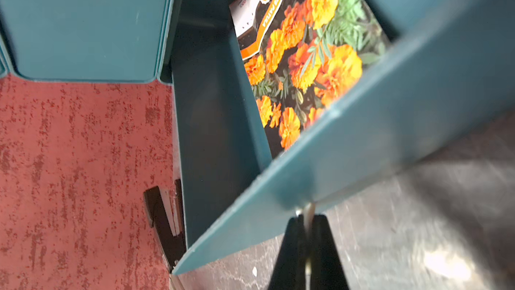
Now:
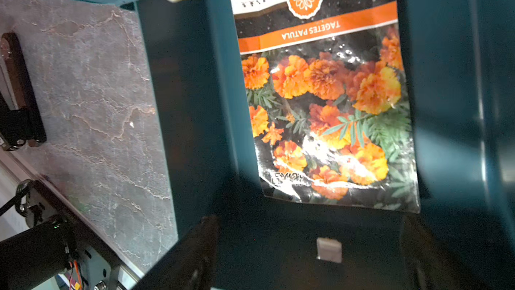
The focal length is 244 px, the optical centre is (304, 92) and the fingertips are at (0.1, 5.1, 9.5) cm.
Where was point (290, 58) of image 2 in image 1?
[271, 37]
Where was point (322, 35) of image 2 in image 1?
out of view
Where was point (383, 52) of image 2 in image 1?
out of view
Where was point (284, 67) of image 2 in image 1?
[270, 47]
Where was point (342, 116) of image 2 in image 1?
[310, 47]
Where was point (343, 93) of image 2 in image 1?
[305, 25]
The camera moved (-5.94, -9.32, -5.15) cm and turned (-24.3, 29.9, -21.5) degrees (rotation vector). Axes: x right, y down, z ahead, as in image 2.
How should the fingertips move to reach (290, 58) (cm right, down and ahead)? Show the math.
Match in image 1: (271, 37)
Lens distortion: small
Corrected for the turn = (271, 37) rotated by (24.3, -29.9, 21.5) degrees = (151, -172)
Parallax in y = -172 - 58 = -230 px
Pixels from centre = -172 - 92 = -264 px
Depth = (focal length * move down - pixels from centre * move ahead) / parallax = (244 * (-9.32) - (-264) * (-5.15)) / (-230) = (-2274.08 - 1359.6) / (-230) = -3633.68 / (-230) = 15.8 cm
Right of the camera = (x - centre x) * depth / focal length = (290 - 304) * 15.8 / 244 = -0.9 cm
Down from the camera = (y - centre y) * depth / focal length = (58 - 92) * 15.8 / 244 = -2.2 cm
Offset = (right, down, depth) - fingertips = (-0.9, -2.2, 15.8) - (0.1, 5.1, 9.5) = (-1.0, -7.3, 6.3) cm
Would closing now pinch that exact spot? no
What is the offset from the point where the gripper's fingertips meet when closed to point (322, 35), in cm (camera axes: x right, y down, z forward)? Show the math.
Match in image 1: out of view, so can't triangulate
Depth by eye ≈ 15.3 cm
Right of the camera ≈ 1.1 cm
Down from the camera ≈ -3.3 cm
Offset = (right, down, depth) - fingertips = (1.1, -3.3, 15.3) - (0.1, 5.1, 9.5) = (1.0, -8.4, 5.8) cm
Would closing now pinch that exact spot? no
